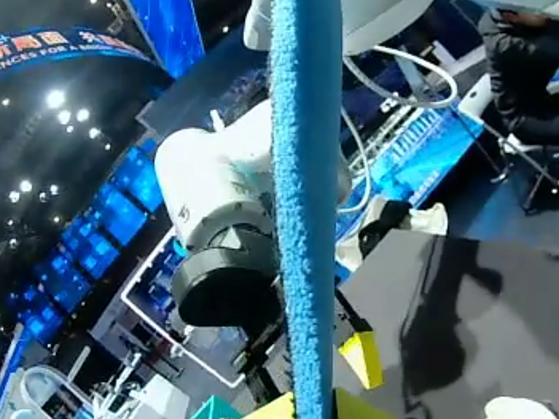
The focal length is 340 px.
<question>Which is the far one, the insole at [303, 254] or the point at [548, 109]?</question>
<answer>The point at [548, 109]</answer>
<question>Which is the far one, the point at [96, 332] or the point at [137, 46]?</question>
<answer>The point at [96, 332]</answer>
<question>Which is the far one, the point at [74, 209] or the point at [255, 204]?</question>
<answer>The point at [74, 209]</answer>
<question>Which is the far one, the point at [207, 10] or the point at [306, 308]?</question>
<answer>The point at [207, 10]</answer>
